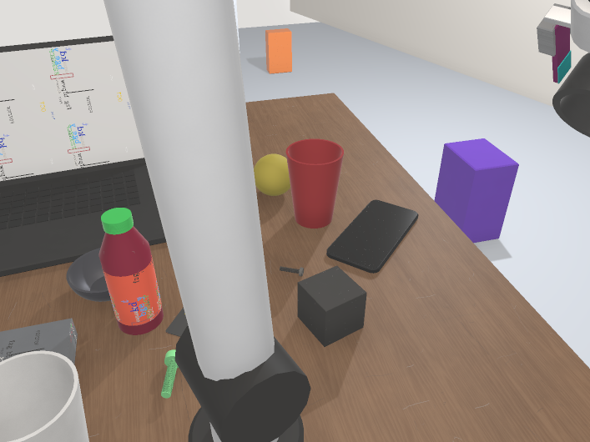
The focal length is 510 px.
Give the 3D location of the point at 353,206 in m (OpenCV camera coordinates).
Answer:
(0.091, -0.023, 0.790)

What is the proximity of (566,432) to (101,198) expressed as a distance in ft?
2.222

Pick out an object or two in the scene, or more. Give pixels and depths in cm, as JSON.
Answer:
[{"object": "cup", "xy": [314, 180], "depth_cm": 68.5}, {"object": "bolt", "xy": [169, 374], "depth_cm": 51.2}, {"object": "bottle", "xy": [129, 273], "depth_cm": 52.4}]

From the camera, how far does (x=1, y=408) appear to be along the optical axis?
1.352 feet

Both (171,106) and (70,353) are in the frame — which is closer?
(171,106)

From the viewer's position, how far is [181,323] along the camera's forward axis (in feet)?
1.921

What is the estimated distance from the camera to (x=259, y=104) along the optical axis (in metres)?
1.138

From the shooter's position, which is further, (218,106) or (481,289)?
(481,289)

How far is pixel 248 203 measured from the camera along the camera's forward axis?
0.285 metres

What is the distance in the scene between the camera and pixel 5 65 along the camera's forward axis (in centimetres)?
78.5

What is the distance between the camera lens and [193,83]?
228 mm

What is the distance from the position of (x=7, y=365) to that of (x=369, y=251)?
0.439 meters

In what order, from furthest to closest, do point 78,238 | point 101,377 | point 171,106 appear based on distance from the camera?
point 78,238 → point 101,377 → point 171,106

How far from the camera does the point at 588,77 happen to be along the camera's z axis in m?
0.498

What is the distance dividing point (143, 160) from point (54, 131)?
150 mm

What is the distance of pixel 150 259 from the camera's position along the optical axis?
1.782ft

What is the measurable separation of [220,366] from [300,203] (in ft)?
1.301

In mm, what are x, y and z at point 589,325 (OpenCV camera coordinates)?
(923, 328, 1622)
